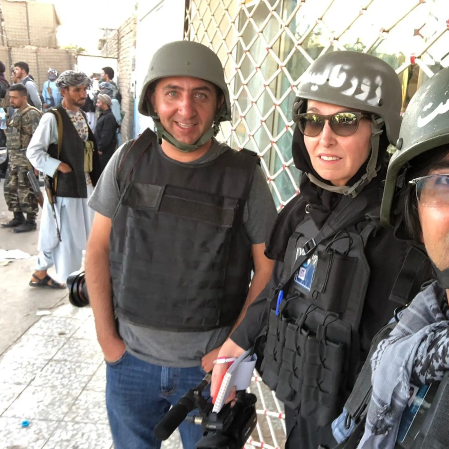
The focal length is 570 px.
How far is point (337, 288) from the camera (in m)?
1.518
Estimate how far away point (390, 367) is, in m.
1.240
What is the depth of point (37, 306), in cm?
401.7
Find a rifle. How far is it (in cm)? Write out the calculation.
Pixel: (51, 204)
Endpoints: (44, 174), (60, 241)
Apparent span = sqrt((60 - 44)^2 + (241 - 174)^2) = 69 px
Physical span: about 46.4 cm
Distance = focal length * physical span / apparent span = 570 * 46.4 / 69 = 383.3 cm
